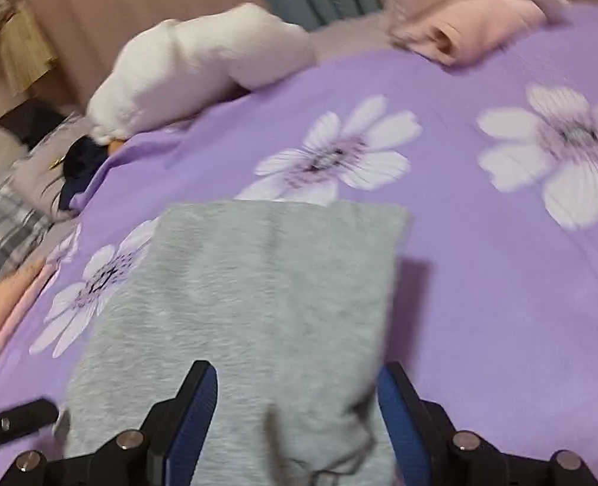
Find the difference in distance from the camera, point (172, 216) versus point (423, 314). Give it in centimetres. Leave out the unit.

9.9

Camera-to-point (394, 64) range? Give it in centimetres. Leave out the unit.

49.1

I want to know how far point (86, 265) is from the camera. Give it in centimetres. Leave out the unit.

50.4

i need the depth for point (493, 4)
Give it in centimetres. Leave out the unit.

38.4

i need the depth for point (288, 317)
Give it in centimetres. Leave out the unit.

17.1

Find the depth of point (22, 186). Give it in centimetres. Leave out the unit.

83.0

